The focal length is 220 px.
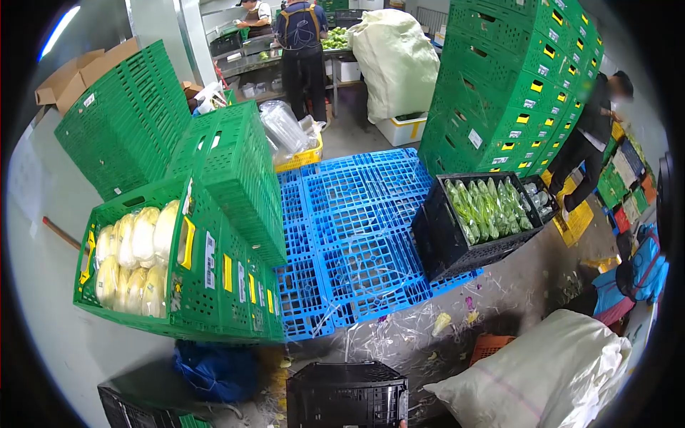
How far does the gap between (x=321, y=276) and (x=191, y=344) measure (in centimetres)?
95.0

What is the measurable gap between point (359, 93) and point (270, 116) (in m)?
1.14

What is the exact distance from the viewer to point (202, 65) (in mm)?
1186

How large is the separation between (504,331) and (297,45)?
2574 mm

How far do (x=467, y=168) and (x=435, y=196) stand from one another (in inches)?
14.85

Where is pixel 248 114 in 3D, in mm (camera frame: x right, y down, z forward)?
(-425, -431, 882)

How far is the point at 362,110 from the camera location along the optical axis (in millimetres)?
2057

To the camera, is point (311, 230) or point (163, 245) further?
point (311, 230)

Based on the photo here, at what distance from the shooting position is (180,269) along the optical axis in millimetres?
364

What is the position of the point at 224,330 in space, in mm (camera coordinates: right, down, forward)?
(-316, 334, 460)

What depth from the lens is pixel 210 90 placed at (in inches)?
42.16

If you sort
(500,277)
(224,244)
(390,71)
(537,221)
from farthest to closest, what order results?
(390,71), (500,277), (537,221), (224,244)

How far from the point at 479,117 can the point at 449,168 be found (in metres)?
0.47

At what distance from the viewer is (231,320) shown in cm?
51.7

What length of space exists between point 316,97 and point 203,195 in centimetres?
150.3

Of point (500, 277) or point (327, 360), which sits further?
point (500, 277)

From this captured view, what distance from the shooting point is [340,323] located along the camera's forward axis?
1.03 m

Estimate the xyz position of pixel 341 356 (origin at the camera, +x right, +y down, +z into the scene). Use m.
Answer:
(0.001, 0.842, 1.029)

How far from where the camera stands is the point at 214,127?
0.85 m

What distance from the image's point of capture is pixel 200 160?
0.73 metres

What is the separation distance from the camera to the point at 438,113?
1.27 meters

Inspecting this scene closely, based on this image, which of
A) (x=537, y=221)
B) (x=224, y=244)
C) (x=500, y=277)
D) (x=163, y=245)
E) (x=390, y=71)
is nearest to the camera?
(x=163, y=245)

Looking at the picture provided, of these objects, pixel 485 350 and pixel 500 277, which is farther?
pixel 500 277
